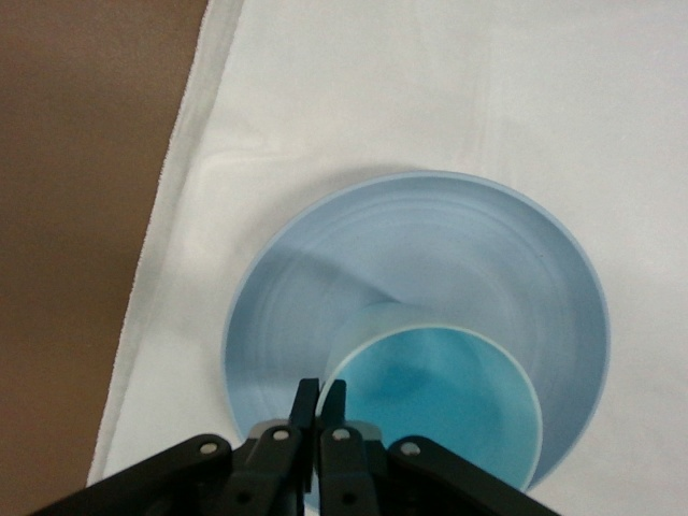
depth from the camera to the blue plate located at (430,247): 21.9 centimetres.
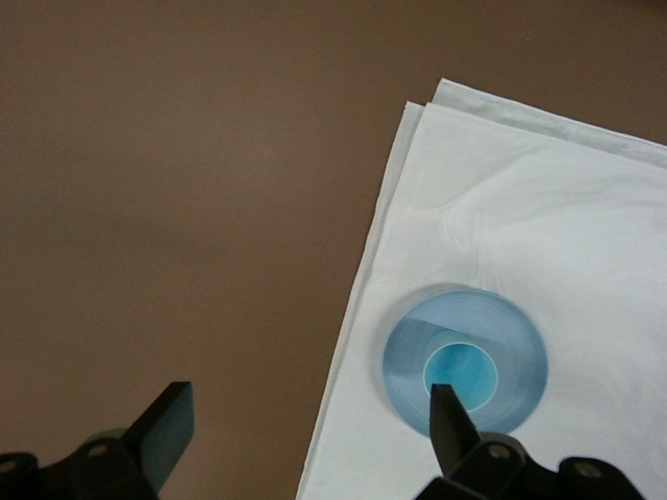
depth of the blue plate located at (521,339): 49.0 centimetres.
